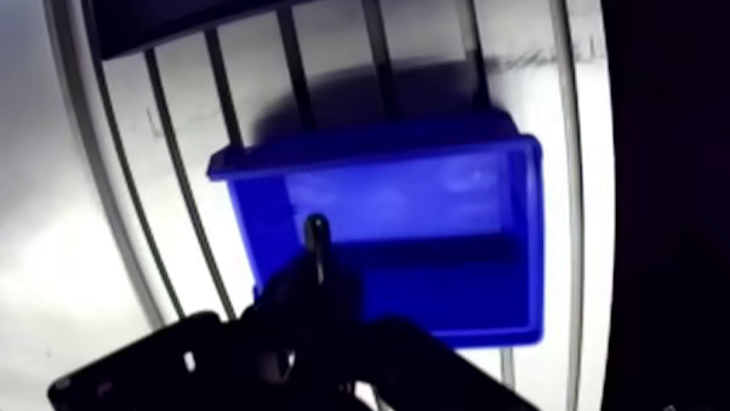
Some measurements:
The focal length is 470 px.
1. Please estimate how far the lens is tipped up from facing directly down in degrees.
25 deg
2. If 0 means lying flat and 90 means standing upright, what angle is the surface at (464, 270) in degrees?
81 deg
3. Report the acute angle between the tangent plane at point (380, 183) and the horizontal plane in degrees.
2 deg
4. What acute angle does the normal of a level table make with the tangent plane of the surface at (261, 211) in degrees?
27 deg
